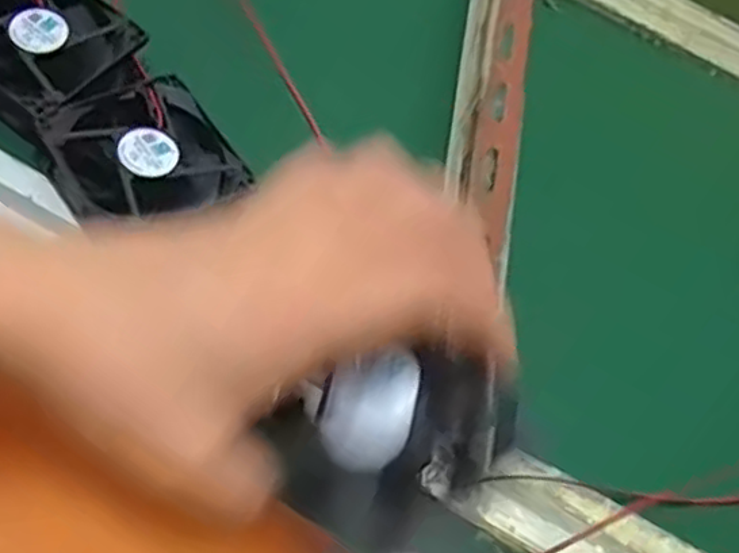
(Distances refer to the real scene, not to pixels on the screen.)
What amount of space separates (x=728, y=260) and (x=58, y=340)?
455 millimetres

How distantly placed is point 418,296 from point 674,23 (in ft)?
1.358

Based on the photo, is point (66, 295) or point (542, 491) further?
point (542, 491)

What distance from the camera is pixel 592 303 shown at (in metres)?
0.571

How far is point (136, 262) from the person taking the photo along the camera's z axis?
0.770ft

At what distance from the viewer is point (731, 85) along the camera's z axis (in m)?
0.558

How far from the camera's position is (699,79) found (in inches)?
22.15

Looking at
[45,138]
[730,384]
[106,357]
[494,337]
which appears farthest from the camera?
[730,384]

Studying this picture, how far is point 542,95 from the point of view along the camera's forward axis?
56.9cm

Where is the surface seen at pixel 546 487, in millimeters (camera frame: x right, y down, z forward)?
(78, 97, 372)

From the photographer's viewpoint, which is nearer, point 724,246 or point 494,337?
point 494,337

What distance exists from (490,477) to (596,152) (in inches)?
11.20

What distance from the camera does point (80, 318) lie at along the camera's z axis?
0.217 metres

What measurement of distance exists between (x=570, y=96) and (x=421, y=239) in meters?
0.367

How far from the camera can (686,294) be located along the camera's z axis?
55.9cm

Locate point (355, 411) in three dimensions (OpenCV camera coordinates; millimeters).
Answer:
(-5, 44, 256)

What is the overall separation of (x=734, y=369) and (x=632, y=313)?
6.8 cm

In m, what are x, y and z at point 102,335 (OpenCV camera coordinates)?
(-0.075, 0.016, 0.215)

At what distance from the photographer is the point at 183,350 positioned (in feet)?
0.712

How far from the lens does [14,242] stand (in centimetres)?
22.9

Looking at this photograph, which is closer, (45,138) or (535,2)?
(45,138)

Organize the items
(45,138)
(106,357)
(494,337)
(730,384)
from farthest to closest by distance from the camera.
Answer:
(730,384) → (45,138) → (494,337) → (106,357)

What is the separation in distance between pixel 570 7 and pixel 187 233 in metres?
0.385
